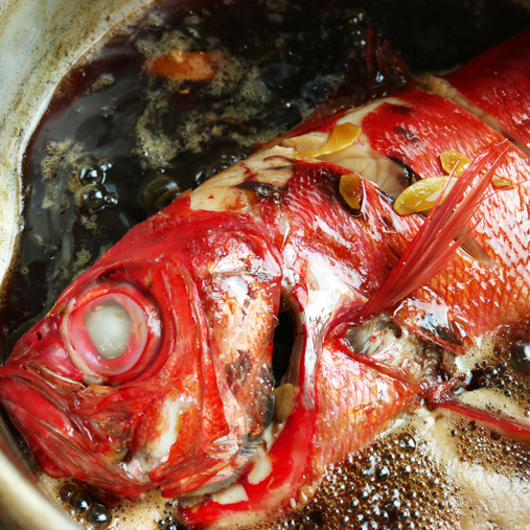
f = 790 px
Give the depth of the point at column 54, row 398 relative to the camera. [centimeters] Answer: 24.6 cm
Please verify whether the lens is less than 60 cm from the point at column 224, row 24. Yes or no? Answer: yes
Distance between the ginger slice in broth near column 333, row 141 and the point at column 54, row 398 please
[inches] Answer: 5.4 in
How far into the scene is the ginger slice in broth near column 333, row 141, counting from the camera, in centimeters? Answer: 29.8 cm
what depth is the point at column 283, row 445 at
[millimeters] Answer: 270 mm
